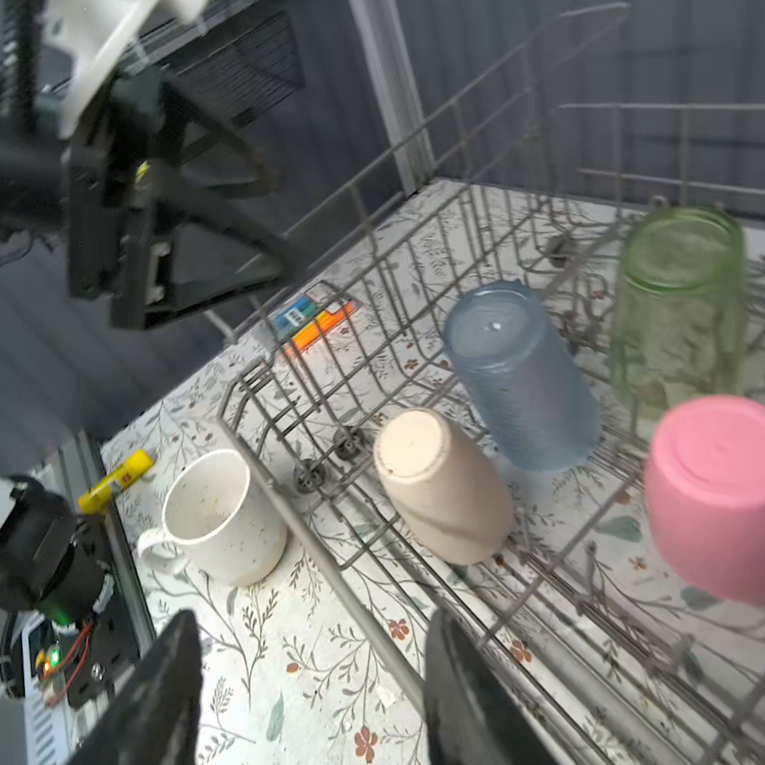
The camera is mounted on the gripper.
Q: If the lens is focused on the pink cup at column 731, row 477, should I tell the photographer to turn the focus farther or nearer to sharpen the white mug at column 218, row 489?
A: farther
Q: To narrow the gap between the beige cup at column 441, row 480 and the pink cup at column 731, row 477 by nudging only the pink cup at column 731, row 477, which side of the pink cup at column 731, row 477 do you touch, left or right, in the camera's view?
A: right
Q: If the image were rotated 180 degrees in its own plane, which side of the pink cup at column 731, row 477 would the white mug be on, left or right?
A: right
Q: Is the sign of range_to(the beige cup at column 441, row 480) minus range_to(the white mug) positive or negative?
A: negative
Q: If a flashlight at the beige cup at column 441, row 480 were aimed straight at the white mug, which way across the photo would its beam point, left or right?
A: left
